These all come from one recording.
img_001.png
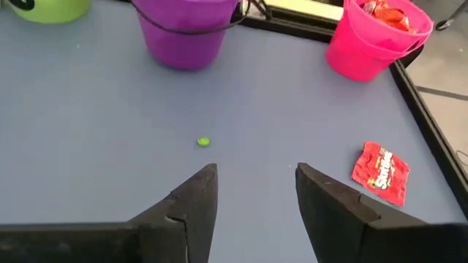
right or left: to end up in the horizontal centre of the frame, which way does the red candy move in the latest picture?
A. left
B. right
A.
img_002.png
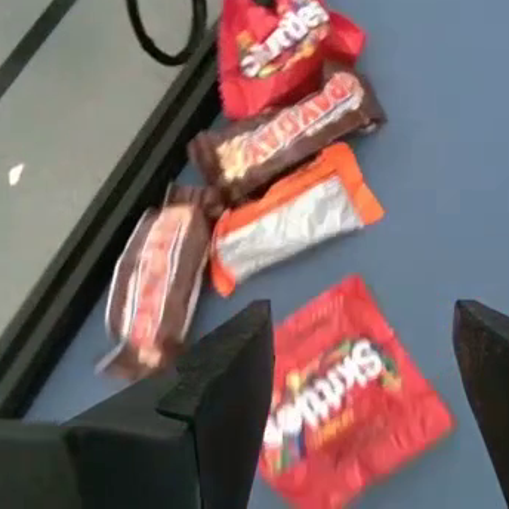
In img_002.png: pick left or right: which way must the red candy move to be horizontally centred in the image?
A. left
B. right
A.
